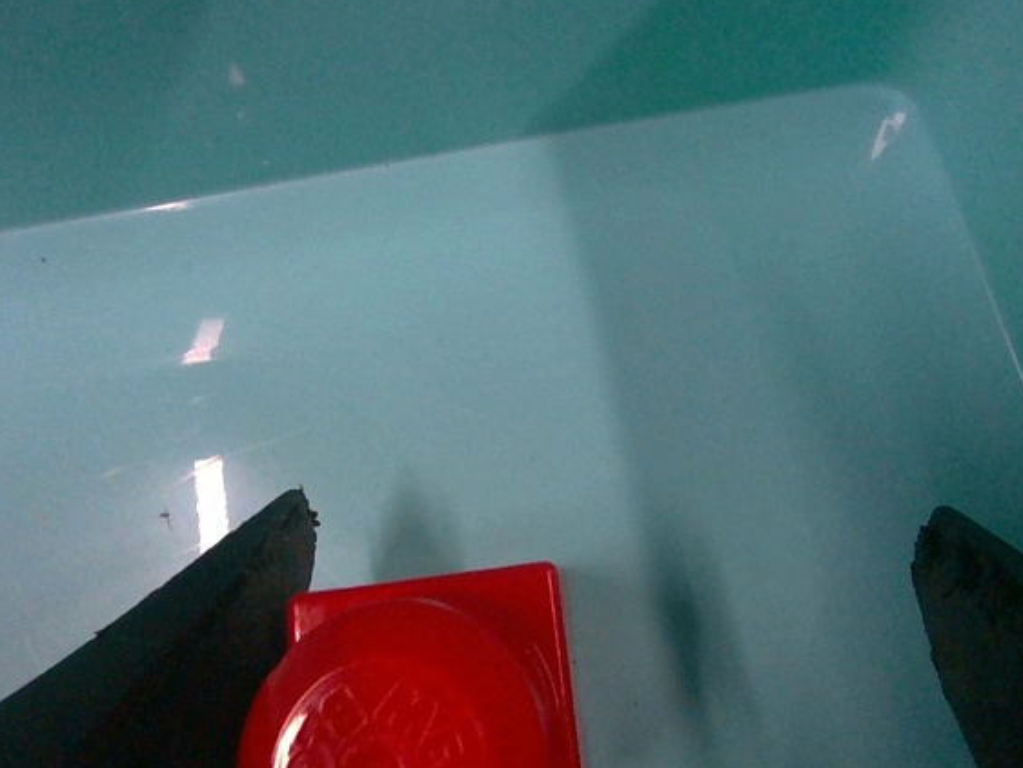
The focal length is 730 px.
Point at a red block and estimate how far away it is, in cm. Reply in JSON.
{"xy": [419, 676], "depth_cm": 6.5}
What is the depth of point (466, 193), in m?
0.137
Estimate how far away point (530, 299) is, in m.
0.131
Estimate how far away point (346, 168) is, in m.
0.138
